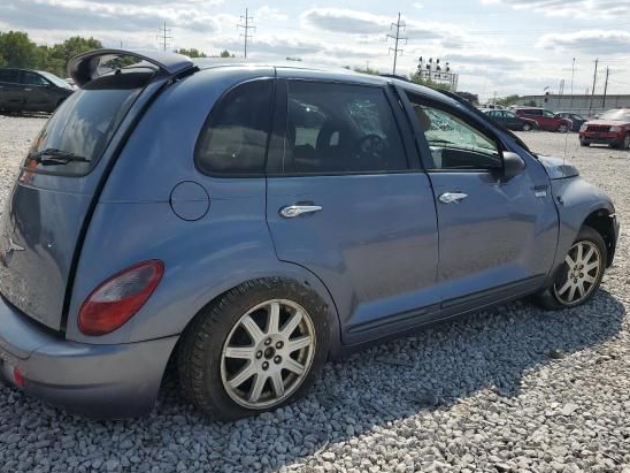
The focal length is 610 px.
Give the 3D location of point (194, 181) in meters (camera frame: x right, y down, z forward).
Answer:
(-0.53, -0.24, 2.66)

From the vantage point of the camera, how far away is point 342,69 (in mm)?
3488

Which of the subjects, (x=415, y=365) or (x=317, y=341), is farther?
(x=415, y=365)

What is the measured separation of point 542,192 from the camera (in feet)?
13.6

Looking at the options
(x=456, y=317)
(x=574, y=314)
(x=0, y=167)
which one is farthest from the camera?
(x=0, y=167)

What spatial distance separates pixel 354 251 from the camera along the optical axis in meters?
3.10

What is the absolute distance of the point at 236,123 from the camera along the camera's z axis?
2.84 m

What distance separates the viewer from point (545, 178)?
13.8ft

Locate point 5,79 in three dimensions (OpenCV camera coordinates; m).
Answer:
(-10.76, -5.43, 20.97)

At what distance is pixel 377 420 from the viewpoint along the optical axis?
3.01 metres

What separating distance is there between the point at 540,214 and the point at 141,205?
2741mm

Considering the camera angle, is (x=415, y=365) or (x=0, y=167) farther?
(x=0, y=167)

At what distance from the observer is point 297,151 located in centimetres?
301

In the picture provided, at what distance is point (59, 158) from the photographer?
2.85 metres

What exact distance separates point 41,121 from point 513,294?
20712 millimetres

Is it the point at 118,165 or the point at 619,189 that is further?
the point at 619,189

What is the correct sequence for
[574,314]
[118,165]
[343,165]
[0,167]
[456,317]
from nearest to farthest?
[118,165] → [343,165] → [456,317] → [574,314] → [0,167]

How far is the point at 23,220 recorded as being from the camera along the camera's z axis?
9.29 feet

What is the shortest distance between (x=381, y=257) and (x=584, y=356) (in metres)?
1.66

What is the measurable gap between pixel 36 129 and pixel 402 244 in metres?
16.6

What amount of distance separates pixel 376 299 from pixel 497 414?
851 millimetres

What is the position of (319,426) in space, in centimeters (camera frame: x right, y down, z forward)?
(2, 92, 292)

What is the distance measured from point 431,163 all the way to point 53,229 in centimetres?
208
